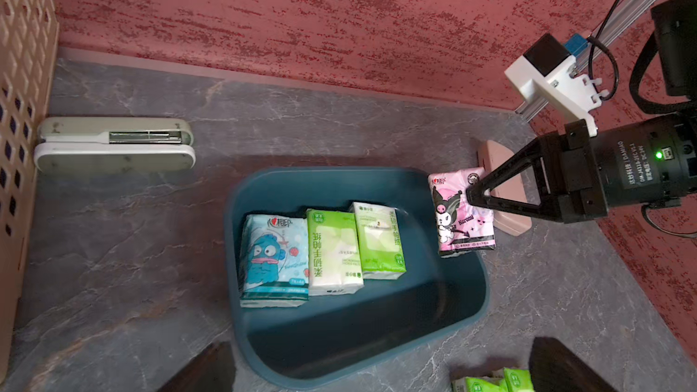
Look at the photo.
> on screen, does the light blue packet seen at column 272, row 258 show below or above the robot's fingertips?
In the shot, the light blue packet seen at column 272, row 258 is above the robot's fingertips.
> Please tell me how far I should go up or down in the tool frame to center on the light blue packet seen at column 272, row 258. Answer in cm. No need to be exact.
Shift 9cm down.
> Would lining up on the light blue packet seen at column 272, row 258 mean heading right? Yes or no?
no
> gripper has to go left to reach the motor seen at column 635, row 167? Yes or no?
no
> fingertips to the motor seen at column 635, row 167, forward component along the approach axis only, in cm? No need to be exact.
13cm ahead.
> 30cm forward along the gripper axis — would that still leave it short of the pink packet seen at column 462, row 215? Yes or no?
no
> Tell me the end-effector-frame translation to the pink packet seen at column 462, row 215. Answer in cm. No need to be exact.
Shift 7cm to the right, 8cm down and 19cm forward.
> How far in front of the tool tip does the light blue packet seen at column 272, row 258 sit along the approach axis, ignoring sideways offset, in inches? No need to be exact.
6in more.
